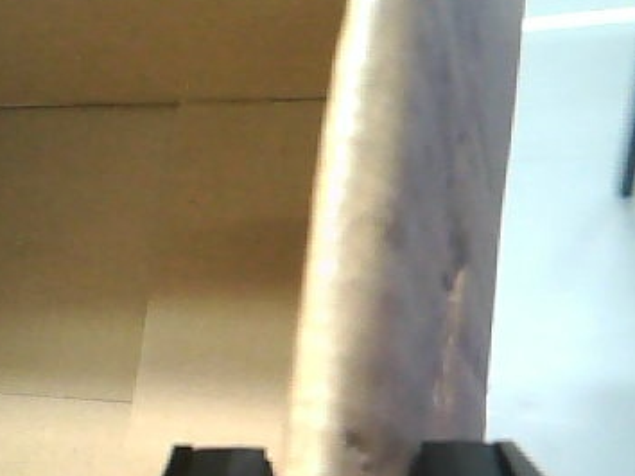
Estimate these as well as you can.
What's the range from the camera to point (x=112, y=36)? In mm, please. Just the number.
315
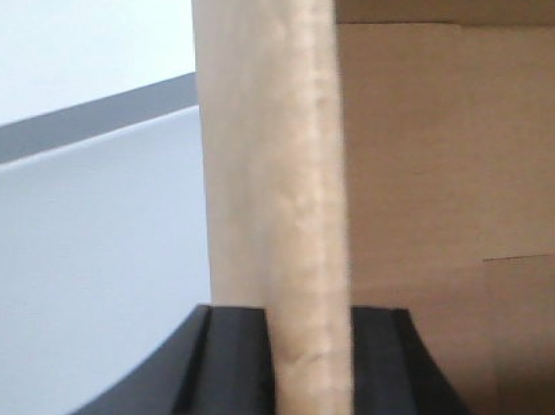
What's the range from the camera to point (x=545, y=135)? In mm, please. Just the number.
356
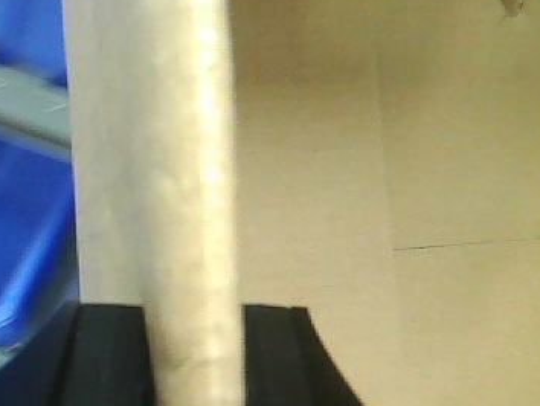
What's the range from the camera to point (x=449, y=78)? In mm, please. Just the number.
356
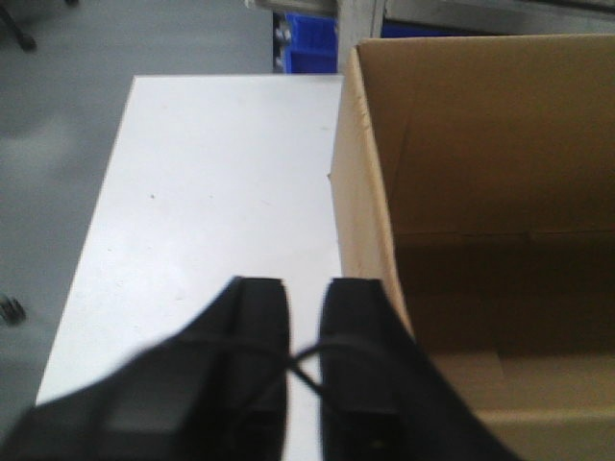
What's the range from the camera to the box at (x=480, y=241)? In mm, please. Just the number.
513
